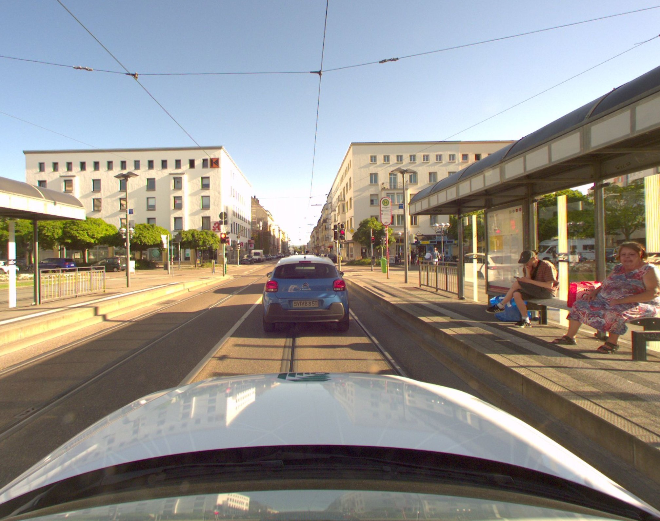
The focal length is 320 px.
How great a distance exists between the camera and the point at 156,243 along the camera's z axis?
3695 cm

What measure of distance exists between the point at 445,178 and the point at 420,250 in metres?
36.2

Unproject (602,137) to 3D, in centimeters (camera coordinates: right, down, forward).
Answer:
(255, -116, 325)

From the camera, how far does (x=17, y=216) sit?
7.18 m

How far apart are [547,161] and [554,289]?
7.84 feet

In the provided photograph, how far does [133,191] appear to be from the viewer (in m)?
45.5

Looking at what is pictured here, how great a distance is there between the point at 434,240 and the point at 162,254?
38.5 m

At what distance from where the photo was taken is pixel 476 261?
8.10 metres

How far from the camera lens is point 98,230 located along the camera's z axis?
35012mm

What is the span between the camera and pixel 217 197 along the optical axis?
153 ft

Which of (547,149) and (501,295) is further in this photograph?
(501,295)

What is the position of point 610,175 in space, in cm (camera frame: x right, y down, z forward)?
(372, -114, 463)

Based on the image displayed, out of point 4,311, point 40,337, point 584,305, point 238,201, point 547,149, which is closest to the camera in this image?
point 547,149

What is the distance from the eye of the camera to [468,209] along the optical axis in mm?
8457

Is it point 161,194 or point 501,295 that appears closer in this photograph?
point 501,295

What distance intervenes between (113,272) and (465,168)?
39.1 meters

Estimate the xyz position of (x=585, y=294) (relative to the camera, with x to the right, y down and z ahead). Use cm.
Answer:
(323, 42, 443)

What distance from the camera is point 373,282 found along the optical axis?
12.6 m

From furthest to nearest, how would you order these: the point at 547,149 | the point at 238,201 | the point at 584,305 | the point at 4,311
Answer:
the point at 238,201
the point at 4,311
the point at 584,305
the point at 547,149

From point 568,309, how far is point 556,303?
598 millimetres

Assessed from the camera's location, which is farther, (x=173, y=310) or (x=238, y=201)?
(x=238, y=201)

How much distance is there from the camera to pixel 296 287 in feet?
19.5

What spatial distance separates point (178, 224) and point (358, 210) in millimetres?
27661
